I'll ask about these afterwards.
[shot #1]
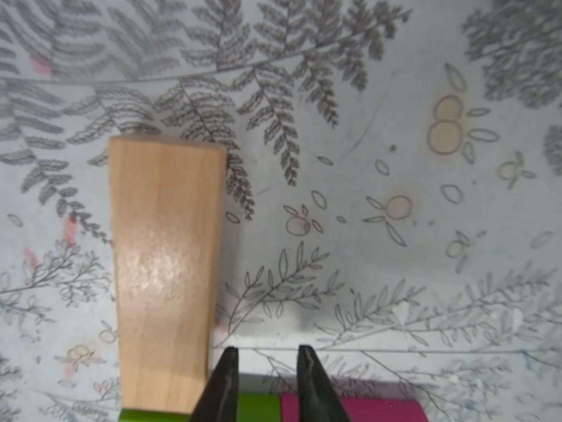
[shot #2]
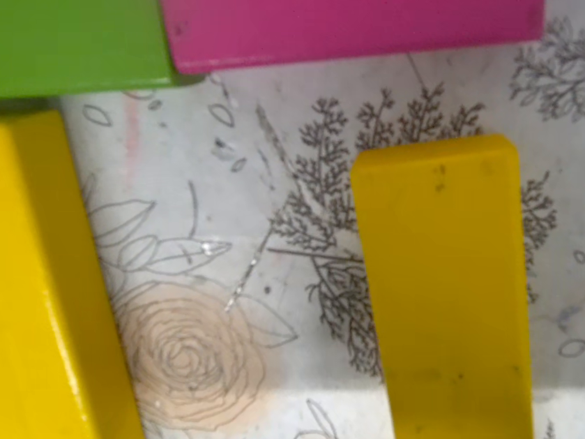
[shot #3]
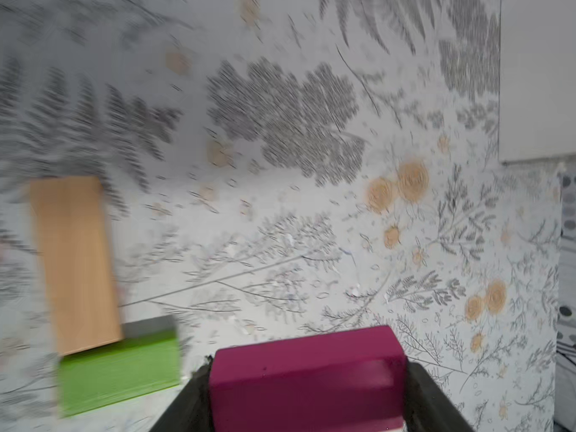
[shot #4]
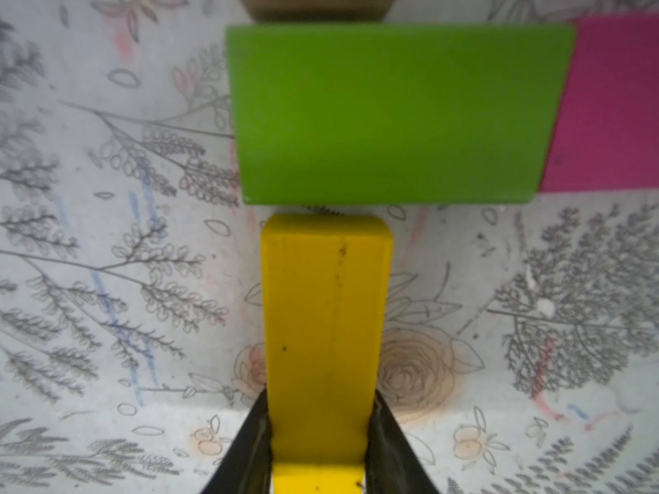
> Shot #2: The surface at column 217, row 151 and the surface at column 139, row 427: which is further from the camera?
The surface at column 139, row 427
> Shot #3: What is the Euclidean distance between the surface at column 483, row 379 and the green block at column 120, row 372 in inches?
14.8 in
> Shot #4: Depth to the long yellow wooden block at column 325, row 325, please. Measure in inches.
2.7 in
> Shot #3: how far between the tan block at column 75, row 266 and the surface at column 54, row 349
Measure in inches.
2.0 in
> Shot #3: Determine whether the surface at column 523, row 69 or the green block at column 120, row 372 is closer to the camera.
The green block at column 120, row 372
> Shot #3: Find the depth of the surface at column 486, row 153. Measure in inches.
11.9 in
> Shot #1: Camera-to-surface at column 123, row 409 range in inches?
3.9 in
